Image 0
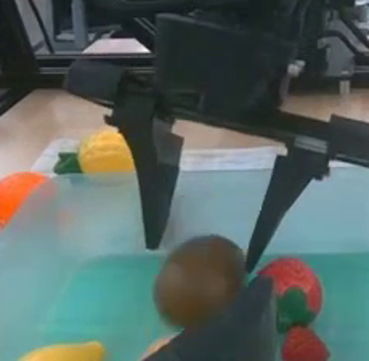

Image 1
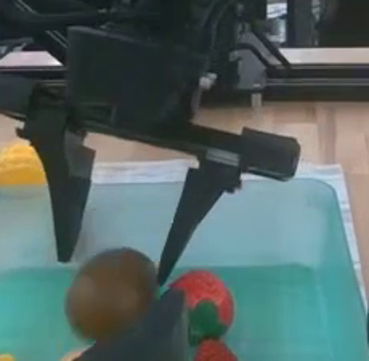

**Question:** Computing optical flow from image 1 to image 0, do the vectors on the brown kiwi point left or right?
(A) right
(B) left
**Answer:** A

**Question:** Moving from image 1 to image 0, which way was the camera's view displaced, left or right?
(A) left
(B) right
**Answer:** A

